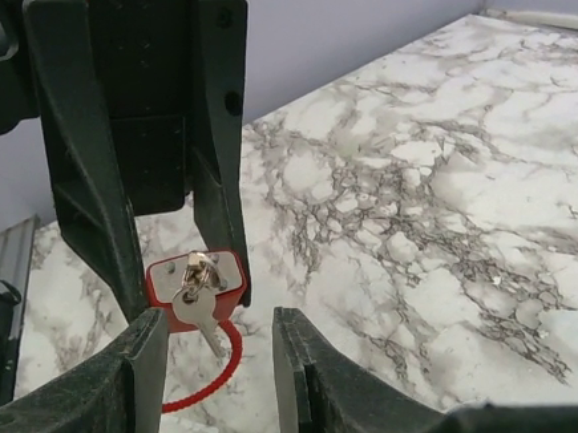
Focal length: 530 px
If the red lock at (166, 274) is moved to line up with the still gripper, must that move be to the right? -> yes
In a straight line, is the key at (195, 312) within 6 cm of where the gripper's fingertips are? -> yes
